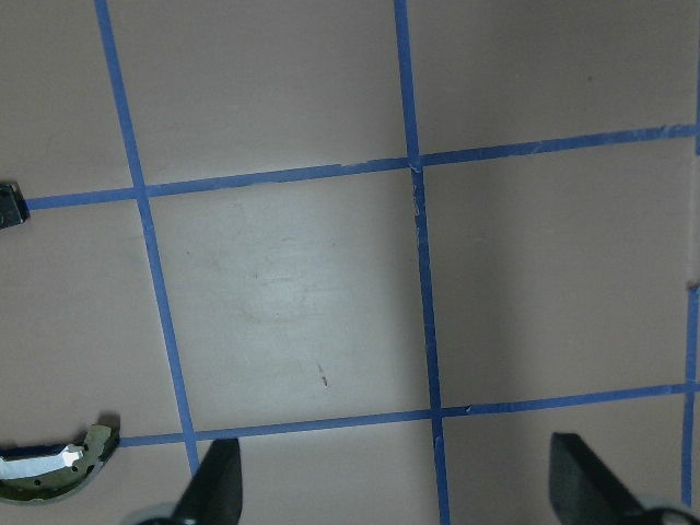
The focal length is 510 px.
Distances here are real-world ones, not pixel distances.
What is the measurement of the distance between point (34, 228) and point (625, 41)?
20.56 inches

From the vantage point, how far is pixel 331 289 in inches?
18.41

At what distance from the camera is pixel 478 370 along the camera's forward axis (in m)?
0.491

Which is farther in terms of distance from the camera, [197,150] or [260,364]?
[260,364]

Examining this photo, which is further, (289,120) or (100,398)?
(100,398)

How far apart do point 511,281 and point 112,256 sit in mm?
361

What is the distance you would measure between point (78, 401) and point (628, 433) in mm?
546

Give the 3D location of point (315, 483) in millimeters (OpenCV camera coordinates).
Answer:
(-45, 228, 528)

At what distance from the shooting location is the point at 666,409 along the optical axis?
1.648 ft

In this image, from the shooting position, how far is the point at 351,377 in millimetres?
493

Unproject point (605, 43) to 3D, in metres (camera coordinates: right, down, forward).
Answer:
(0.196, -0.176, 0.405)

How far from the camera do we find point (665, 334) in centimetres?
48.0

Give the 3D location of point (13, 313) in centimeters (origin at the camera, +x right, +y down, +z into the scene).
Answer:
(-32.2, 4.6, 47.4)

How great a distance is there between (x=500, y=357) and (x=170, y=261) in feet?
1.046

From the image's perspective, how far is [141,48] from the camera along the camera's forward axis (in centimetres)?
40.8

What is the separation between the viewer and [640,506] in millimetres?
110

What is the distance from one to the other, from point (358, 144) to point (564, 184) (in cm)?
18.1

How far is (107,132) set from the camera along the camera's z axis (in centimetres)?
42.7

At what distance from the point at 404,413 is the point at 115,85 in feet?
1.284

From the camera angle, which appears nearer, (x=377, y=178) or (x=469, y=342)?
(x=377, y=178)

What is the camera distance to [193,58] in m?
0.410
